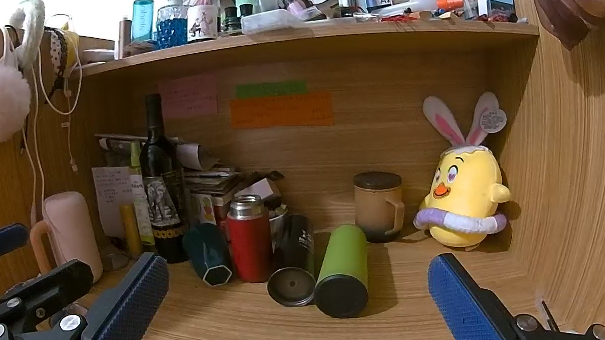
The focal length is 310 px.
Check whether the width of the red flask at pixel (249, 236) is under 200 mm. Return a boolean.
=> true
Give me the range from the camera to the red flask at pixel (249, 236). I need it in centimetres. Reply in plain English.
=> Relative to the camera, the red flask at pixel (249, 236) sits at a depth of 42.7 cm.
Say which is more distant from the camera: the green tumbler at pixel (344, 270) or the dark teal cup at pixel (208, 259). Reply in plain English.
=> Between the green tumbler at pixel (344, 270) and the dark teal cup at pixel (208, 259), the object deeper in the scene is the dark teal cup.
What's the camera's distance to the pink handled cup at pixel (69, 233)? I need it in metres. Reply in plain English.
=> The pink handled cup at pixel (69, 233) appears at a camera distance of 0.377 m.
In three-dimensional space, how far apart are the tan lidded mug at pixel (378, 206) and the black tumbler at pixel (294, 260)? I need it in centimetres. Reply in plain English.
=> The estimated distance from the black tumbler at pixel (294, 260) to the tan lidded mug at pixel (378, 206) is 20.1 cm.
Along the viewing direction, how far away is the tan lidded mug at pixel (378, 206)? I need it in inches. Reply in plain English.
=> Along the camera's viewing axis, the tan lidded mug at pixel (378, 206) is 20.7 in out.
